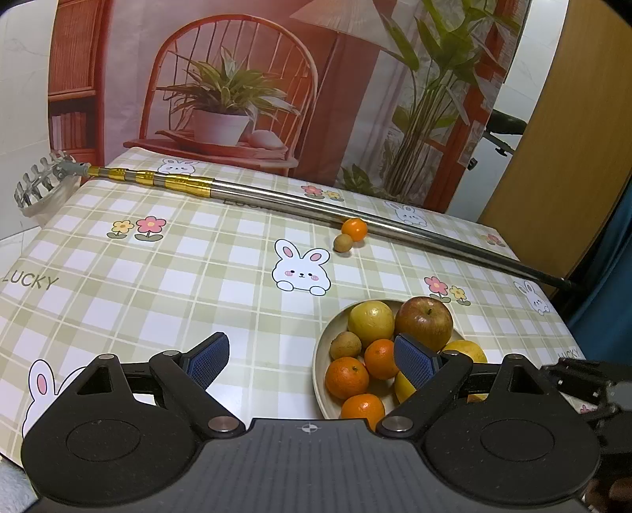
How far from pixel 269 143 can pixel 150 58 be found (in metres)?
0.368

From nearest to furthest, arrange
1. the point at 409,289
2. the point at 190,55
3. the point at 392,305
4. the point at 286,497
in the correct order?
the point at 286,497
the point at 392,305
the point at 409,289
the point at 190,55

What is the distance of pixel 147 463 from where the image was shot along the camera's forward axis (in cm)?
4.2

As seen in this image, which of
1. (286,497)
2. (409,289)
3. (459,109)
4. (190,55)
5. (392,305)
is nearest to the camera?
(286,497)

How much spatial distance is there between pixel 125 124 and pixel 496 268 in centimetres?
87.7

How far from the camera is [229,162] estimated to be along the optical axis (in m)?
0.675

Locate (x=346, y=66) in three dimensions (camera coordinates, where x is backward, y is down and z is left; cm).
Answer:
(-55.1, -44.8, -7.9)

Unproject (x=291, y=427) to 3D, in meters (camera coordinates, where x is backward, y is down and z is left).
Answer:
(-0.060, 0.037, 0.005)

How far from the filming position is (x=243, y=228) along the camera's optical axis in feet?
1.240

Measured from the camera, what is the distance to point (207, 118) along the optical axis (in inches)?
23.25

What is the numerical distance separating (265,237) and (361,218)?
15.0cm

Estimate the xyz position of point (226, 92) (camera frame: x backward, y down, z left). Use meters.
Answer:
(-0.558, -0.386, 0.189)

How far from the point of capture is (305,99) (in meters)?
0.598

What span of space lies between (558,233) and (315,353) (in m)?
0.682

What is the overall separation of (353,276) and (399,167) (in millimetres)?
502

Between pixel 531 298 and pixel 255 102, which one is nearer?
pixel 531 298

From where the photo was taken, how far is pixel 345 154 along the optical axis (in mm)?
703

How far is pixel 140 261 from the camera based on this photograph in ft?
0.933

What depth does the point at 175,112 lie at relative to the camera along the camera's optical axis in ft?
1.851

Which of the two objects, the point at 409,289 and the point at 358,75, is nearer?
the point at 409,289

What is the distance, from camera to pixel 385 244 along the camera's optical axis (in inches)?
17.33

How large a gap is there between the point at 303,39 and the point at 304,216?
0.419m

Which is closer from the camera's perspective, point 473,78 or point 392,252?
point 392,252
